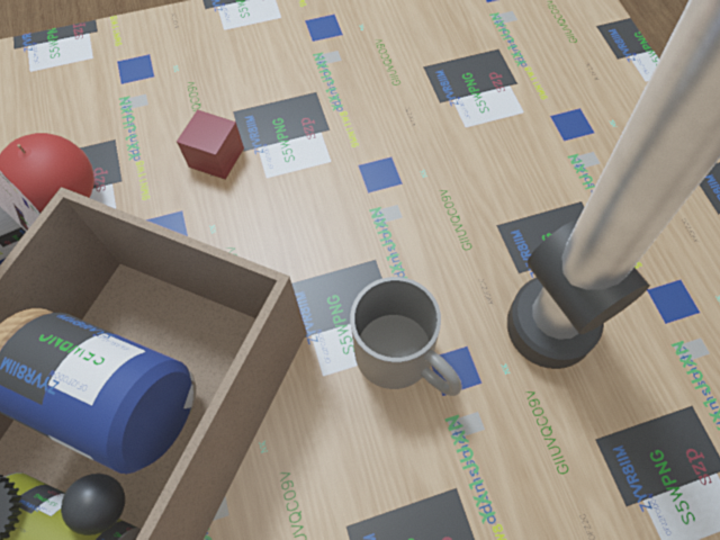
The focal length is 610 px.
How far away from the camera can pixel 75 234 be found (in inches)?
20.54

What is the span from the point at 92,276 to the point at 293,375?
0.660ft

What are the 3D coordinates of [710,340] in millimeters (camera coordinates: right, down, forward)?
(322, 65, 547)

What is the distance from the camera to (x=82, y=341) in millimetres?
411

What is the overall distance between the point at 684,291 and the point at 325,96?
42.4 centimetres

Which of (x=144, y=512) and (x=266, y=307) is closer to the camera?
(x=266, y=307)

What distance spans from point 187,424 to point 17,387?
155 mm

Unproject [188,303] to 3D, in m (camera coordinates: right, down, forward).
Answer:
(-0.158, 0.031, 0.576)

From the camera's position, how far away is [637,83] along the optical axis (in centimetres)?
68.3

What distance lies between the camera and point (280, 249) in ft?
1.975

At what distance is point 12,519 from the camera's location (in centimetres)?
42.1

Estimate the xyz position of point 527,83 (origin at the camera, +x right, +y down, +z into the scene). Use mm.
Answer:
(190, -211, 687)

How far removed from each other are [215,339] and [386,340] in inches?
6.07

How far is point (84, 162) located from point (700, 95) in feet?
1.744

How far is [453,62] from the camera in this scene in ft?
2.308

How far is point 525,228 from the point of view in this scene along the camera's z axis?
604 mm

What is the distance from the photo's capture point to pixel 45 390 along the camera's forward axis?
0.394 metres

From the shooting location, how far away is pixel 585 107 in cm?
67.0

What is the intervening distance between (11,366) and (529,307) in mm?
392
